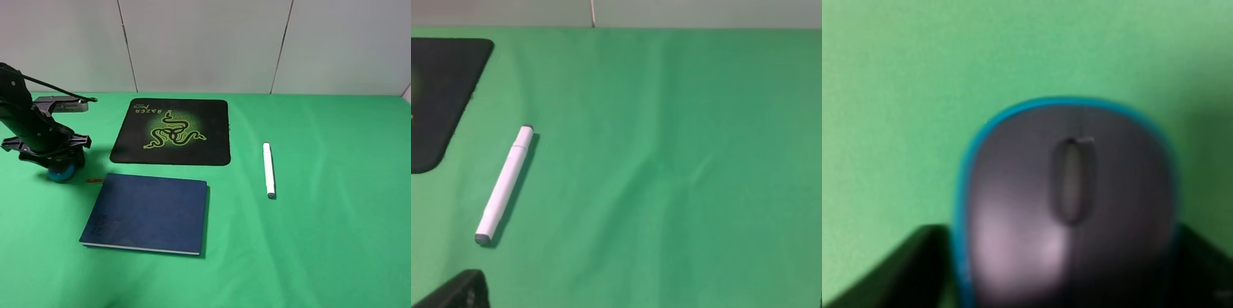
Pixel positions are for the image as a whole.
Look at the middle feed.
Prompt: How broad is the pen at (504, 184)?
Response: 1.9 centimeters

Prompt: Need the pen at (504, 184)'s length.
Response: 15.5 centimeters

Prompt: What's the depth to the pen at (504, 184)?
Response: 39.8 centimeters

